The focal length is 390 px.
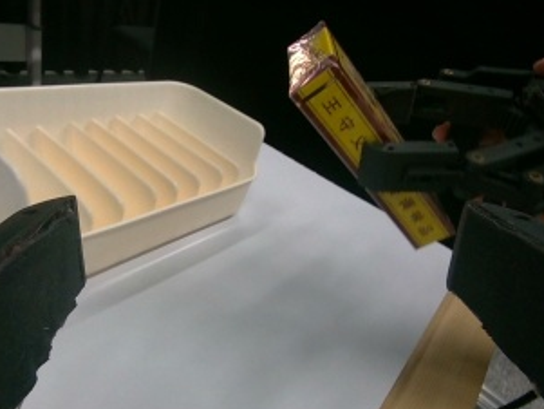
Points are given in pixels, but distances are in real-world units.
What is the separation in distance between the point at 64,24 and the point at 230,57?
130.2 cm

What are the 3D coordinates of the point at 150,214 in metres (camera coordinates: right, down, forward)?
(-0.089, 0.007, 0.282)

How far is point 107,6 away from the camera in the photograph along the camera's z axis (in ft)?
7.119

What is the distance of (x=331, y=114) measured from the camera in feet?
0.570

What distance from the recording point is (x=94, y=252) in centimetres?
26.0

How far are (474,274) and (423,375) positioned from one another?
0.873 feet

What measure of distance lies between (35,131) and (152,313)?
0.183 metres

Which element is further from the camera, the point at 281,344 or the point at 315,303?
the point at 315,303

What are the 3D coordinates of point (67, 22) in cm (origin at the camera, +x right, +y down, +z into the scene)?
(-114.1, -101.9, 206.6)

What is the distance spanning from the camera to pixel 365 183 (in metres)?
0.191

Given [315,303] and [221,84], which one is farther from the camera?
[221,84]

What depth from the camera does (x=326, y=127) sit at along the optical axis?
0.582ft

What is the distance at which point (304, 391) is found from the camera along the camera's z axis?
264 millimetres

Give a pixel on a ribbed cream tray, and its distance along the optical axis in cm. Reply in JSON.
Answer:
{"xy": [118, 165], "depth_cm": 30.4}

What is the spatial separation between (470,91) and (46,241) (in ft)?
0.748

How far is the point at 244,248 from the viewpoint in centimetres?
36.9

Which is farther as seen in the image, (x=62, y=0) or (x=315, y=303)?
(x=62, y=0)

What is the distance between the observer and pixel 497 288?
0.083 meters
